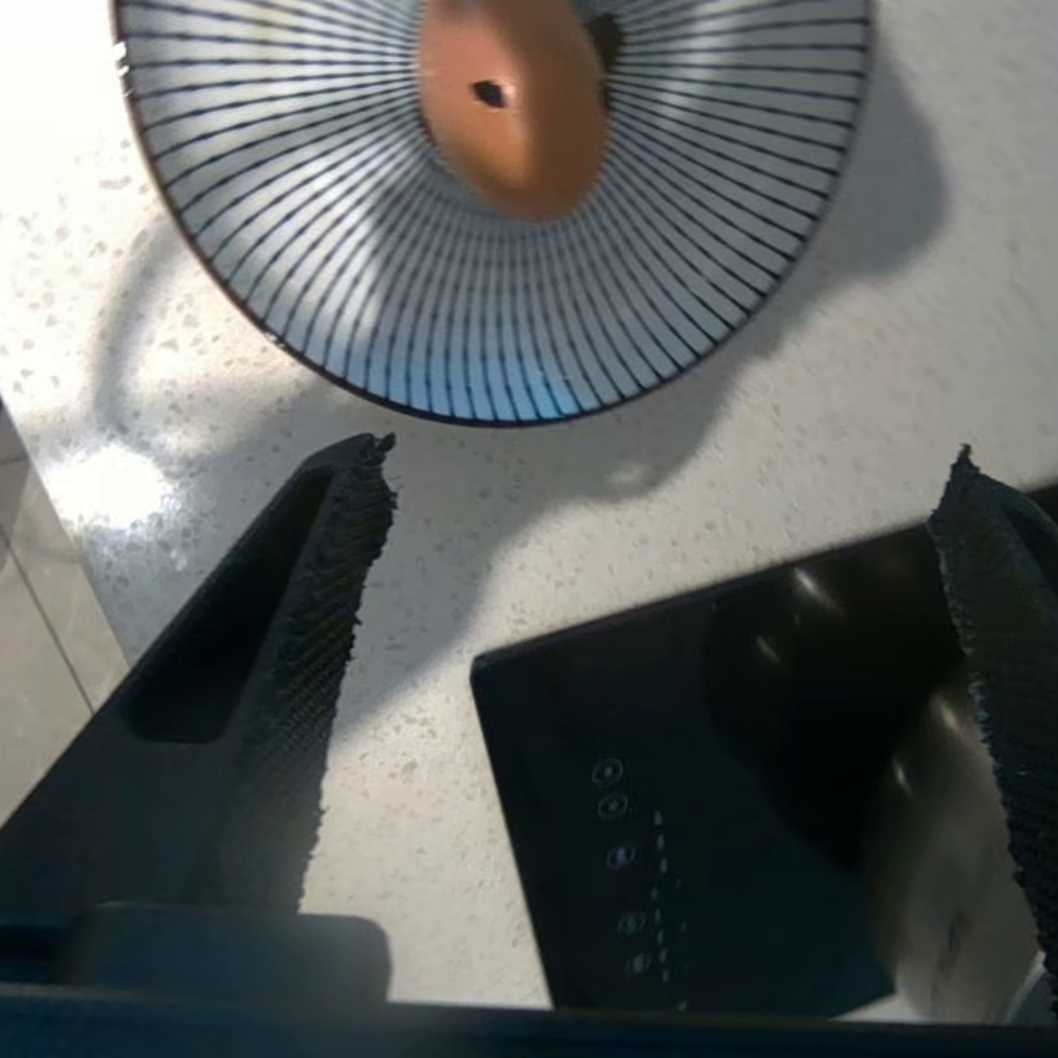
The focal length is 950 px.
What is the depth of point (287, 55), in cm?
22.9
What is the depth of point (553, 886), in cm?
38.5
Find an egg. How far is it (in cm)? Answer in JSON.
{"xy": [506, 49], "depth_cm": 20.5}
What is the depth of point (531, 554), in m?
0.324
